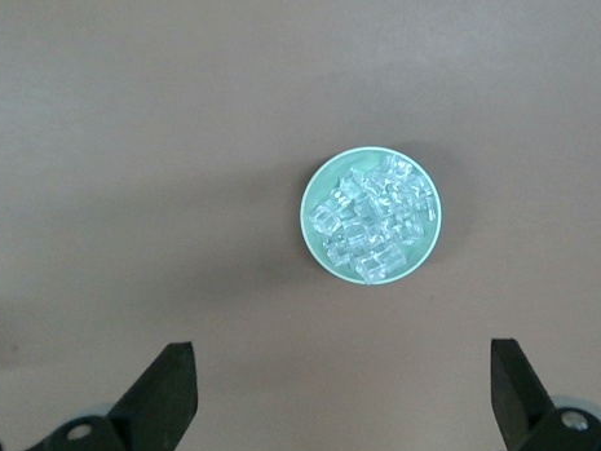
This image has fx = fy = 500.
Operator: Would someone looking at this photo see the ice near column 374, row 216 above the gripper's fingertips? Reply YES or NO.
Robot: YES.
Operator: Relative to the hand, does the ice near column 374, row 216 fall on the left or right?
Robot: Right, no doubt.
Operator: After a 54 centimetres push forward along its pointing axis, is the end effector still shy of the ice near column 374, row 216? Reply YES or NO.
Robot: NO
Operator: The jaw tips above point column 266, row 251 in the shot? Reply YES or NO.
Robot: NO.
